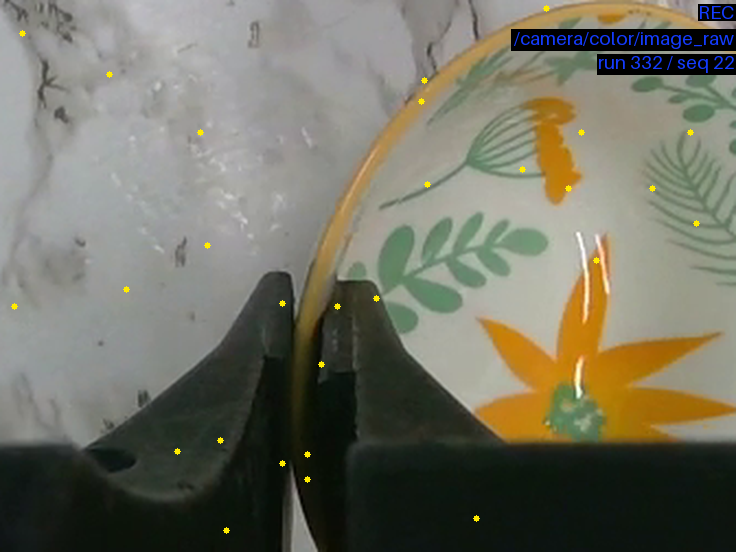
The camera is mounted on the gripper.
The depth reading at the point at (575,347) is 19.3 cm.
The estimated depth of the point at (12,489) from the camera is 3.4 cm.
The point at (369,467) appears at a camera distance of 3.6 cm.
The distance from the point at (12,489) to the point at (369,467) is 1.4 cm.
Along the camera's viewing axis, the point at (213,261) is 19.6 cm out.
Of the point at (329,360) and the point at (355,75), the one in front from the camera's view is the point at (329,360).
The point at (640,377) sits 19.3 cm from the camera.
